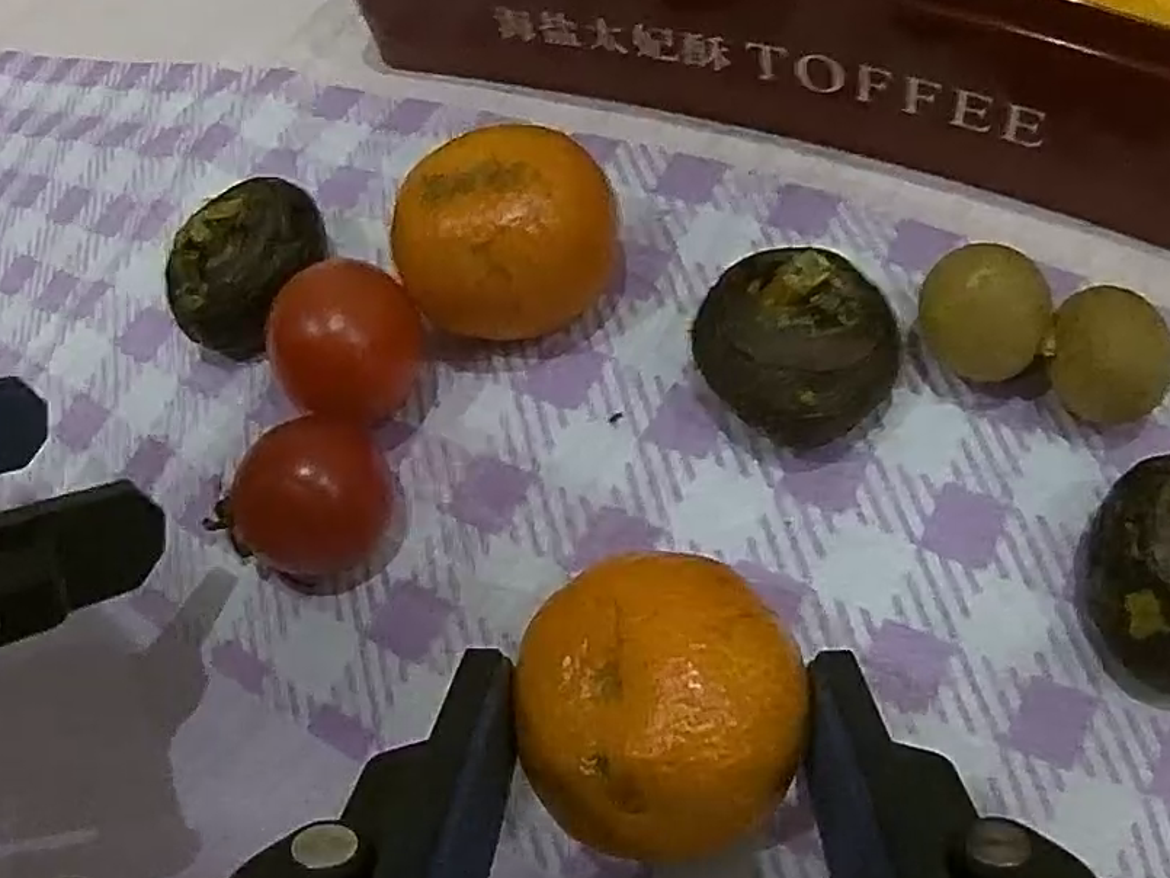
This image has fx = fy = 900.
Input: Set the gripper width for the orange at (657,675): how wide is it (m)?
Output: 0.036 m
